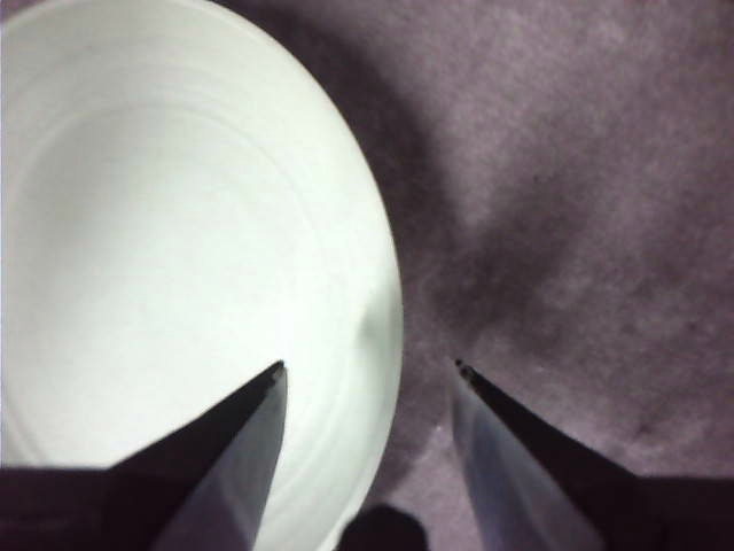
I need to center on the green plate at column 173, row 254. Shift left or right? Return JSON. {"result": "left"}
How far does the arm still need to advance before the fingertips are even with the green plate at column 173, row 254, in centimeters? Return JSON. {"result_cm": 5.6}
